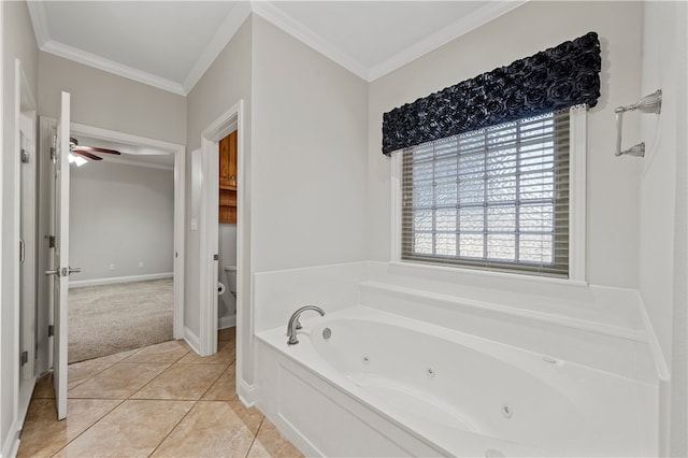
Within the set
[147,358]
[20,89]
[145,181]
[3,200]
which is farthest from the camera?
[145,181]

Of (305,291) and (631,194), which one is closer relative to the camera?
(631,194)

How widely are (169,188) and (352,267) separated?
5645mm

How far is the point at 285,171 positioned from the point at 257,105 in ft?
1.45

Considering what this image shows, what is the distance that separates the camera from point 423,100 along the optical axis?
2.17 m

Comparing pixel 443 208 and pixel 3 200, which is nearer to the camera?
pixel 3 200

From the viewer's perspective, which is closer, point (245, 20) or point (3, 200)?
point (3, 200)

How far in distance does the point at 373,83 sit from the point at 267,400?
257 cm

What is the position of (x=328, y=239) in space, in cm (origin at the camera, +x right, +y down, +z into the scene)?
(-12, 8, 231)

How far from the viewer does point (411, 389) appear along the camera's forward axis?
73.8 inches

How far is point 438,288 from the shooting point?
2.12 metres

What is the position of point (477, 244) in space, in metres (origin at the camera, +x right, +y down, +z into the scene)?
(0.91, 0.11, 2.00)

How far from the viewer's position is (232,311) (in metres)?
3.45

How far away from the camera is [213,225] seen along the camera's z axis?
8.43 ft

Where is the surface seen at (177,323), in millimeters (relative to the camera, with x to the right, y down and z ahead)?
(-1652, 936, 2920)

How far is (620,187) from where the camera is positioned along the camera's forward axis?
1442 millimetres

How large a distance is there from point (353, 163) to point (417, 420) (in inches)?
75.4

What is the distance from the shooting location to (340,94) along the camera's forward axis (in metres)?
2.39

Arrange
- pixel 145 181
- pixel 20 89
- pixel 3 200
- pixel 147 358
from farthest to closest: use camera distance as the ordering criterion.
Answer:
pixel 145 181 → pixel 147 358 → pixel 20 89 → pixel 3 200

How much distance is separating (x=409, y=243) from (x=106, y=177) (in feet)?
20.1

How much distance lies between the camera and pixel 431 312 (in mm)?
2078

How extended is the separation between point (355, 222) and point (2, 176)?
79.4 inches

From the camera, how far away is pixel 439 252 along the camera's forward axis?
221 cm
